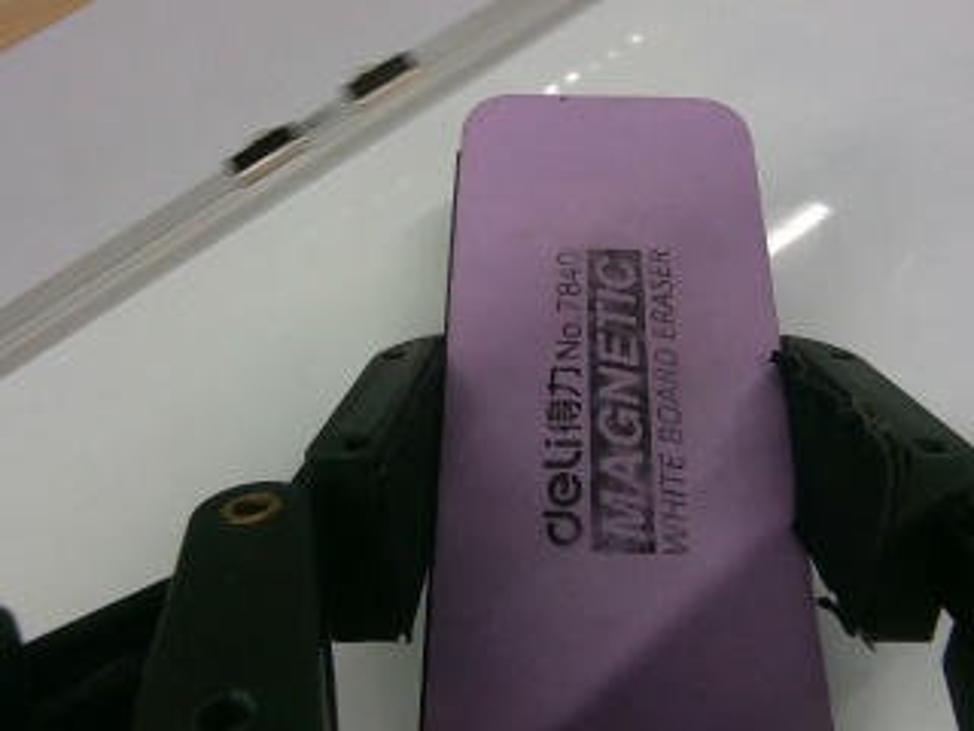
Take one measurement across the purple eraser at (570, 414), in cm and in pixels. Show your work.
Real size: about 4.5 cm
Endpoints: (445, 414), (783, 414)
Apparent size = 783 - 445 = 338 px
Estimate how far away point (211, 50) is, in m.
0.193
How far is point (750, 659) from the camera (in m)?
0.077
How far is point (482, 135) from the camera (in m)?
0.105
